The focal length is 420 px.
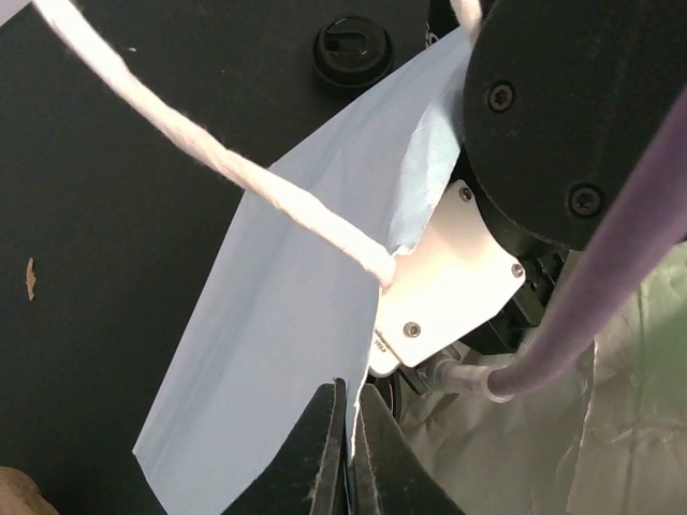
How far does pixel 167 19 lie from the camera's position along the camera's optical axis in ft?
1.644

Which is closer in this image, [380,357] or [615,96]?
[615,96]

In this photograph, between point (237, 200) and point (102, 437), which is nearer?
point (102, 437)

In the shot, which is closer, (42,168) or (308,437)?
(308,437)

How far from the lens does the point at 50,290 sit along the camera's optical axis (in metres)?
0.364

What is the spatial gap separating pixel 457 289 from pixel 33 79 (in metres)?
0.531

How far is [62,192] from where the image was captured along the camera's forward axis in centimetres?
40.3

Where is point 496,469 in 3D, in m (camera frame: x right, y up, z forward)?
(0.116, -0.159, 0.319)

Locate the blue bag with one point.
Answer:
(279, 354)

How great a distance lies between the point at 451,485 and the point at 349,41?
424 millimetres

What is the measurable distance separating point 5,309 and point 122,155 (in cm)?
17.5

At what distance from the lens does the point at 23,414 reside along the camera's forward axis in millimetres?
324

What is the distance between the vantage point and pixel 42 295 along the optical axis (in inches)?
14.25

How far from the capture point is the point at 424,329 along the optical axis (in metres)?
0.149

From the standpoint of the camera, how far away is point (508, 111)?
85 mm

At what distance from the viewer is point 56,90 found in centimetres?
45.2

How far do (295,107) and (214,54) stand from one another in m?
0.125

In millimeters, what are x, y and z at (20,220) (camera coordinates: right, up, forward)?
(-302, 38, 389)
